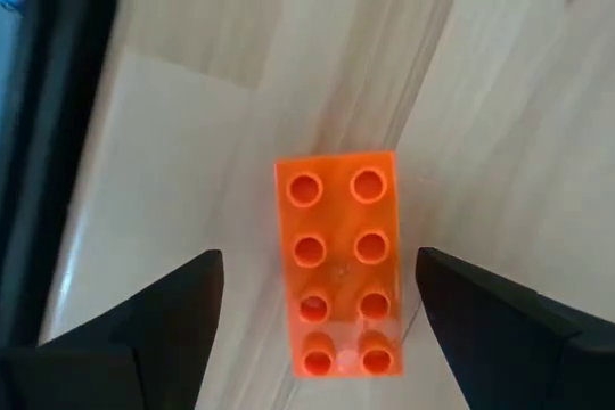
Question: Does nudging the black frame rail seen at <34, 171> toward the left edge of the picture mean closing in on the orange-red studded brick seen at <338, 264> sideways?
A) yes
B) no
Answer: B

Question: If a spotlight sweeping sideways lit the black frame rail seen at <34, 171> first and then the orange-red studded brick seen at <338, 264>, which way was it moving, left or right?
A) right
B) left
Answer: A

